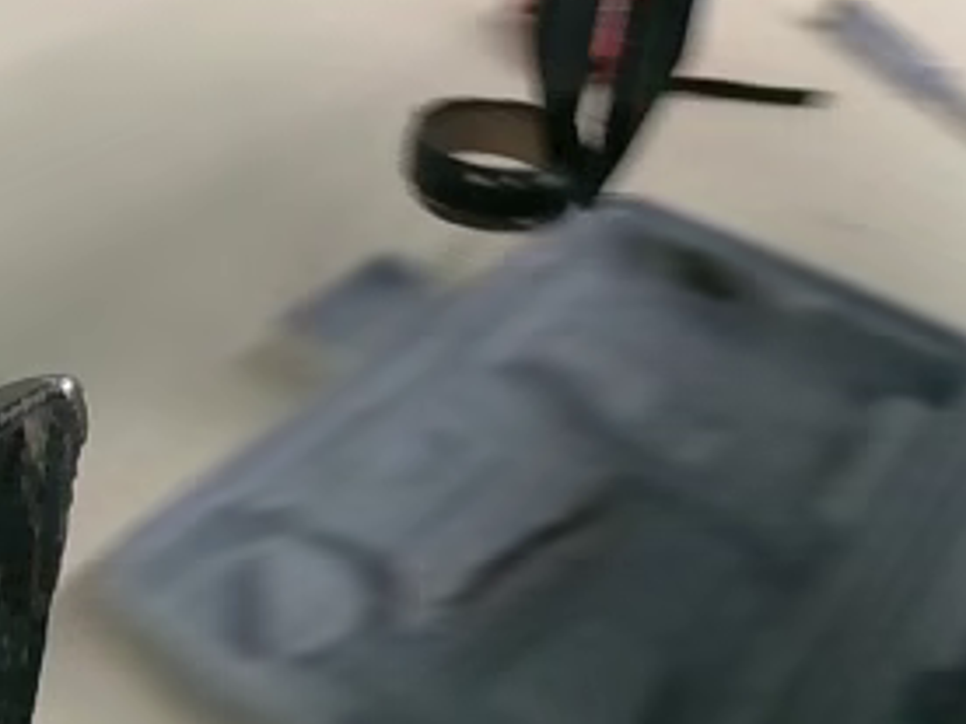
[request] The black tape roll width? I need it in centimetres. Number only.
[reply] 3.3
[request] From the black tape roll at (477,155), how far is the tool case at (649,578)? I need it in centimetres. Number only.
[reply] 10.2
